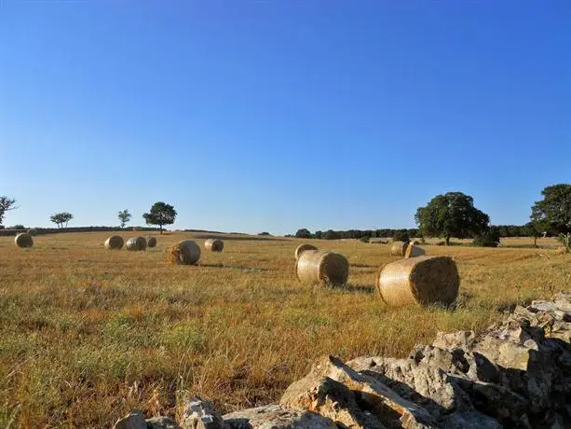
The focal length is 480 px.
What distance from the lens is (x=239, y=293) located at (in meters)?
11.5

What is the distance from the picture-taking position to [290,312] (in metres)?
8.61

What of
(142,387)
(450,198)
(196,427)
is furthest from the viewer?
(450,198)

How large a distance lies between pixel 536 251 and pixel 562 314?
113ft

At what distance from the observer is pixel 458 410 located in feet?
11.1

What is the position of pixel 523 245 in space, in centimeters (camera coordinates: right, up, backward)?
(3239, -425, -6519)

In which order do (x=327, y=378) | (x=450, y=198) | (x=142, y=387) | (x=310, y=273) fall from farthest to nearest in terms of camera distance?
(x=450, y=198), (x=310, y=273), (x=142, y=387), (x=327, y=378)

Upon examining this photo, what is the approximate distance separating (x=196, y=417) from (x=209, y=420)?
0.09 metres

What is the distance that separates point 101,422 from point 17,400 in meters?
0.64

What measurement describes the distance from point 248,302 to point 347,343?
13.9ft

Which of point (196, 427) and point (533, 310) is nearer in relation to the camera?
point (196, 427)

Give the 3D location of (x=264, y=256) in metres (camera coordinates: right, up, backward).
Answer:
(-1.34, -2.65, -29.94)

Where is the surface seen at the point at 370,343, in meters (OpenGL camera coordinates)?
(1.12, -1.70, -6.30)

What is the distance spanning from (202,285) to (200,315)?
4811 mm

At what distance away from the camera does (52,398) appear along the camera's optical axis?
3822 mm

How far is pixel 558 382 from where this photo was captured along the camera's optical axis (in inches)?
188

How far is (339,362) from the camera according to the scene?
11.5 feet

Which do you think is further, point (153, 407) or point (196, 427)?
point (153, 407)

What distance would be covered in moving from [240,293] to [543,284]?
8.56 meters

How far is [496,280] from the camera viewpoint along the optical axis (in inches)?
658

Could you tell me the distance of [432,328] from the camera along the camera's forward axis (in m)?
7.75

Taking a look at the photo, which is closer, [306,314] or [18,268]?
[306,314]

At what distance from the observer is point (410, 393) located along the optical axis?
11.4 feet
